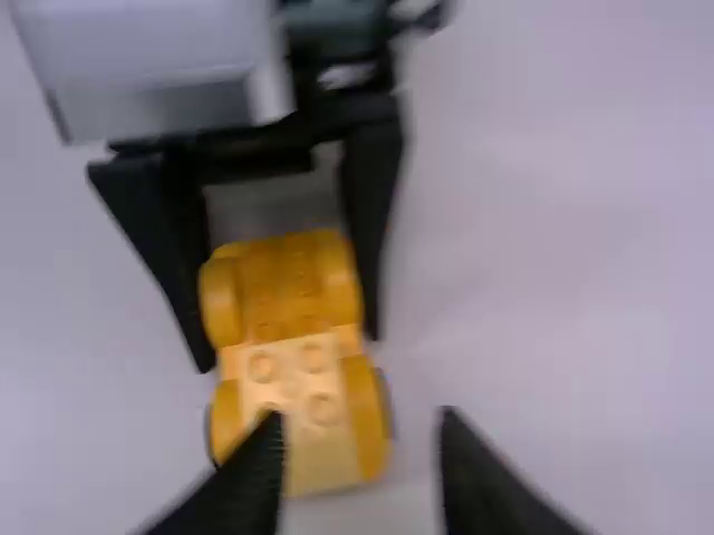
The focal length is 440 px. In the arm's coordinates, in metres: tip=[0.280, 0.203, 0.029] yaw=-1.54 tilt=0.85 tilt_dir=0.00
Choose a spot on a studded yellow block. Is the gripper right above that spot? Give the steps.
Studded yellow block: at (281, 305)
Where the gripper would land: (359, 438)
Gap right in the picture ≈ -0.026 m
Gap up in the picture ≈ 0.043 m
Picture right, in the arm's axes = (cos(yaw), sin(yaw)) = (cos(-1.54), sin(-1.54)) = (0.031, -1.000)
Picture up, in the arm's axes = (-sin(yaw), cos(yaw)) = (1.000, 0.031)
Move = gap right · picture right + gap up · picture up = -0.026 · (0.031, -1.000) + 0.043 · (1.000, 0.031) = (0.042, 0.027) m
New position = tip + move = (0.280, 0.203) + (0.042, 0.027) = (0.322, 0.230) m
Distance to move = √(0.042² + 0.027²) = 0.050 m
Lined up (within 0.02 m)? 0.050 ≥ 0.02, so no
